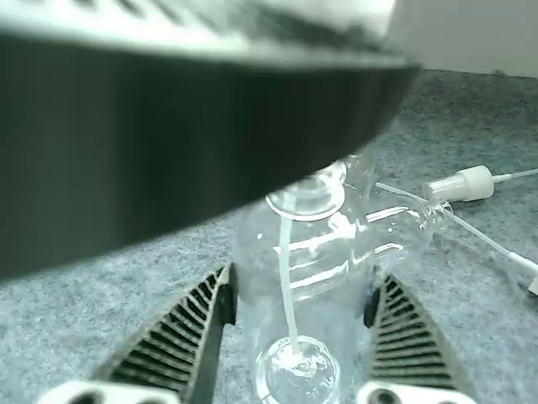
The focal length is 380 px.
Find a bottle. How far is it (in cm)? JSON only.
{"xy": [305, 235], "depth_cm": 10.6}
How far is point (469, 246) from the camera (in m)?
0.246
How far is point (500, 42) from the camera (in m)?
0.380
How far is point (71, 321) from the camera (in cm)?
24.0
